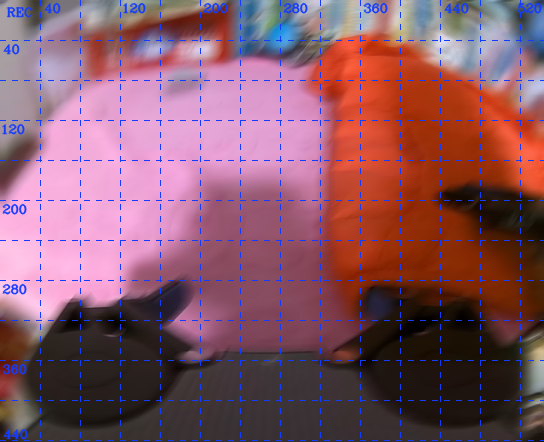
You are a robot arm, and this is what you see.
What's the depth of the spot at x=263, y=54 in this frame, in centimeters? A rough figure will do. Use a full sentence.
The distance from the camera to the spot at x=263, y=54 is 47 cm.
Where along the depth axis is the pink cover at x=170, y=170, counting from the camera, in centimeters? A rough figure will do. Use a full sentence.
The depth of the pink cover at x=170, y=170 is 24 cm.
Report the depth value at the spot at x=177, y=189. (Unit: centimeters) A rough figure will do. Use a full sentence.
The scene depth at the spot at x=177, y=189 is 23 cm.
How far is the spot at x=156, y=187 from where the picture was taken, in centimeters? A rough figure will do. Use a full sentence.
The spot at x=156, y=187 is at a depth of 23 cm.
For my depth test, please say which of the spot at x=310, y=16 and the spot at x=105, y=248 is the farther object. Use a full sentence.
Comparing the spot at x=310, y=16 with the spot at x=105, y=248, the object at greater depth is the spot at x=310, y=16.
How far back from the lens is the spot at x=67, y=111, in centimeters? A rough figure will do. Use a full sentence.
The depth of the spot at x=67, y=111 is 37 cm.
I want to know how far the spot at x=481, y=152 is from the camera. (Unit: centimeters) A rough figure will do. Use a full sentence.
The distance from the camera to the spot at x=481, y=152 is 27 cm.
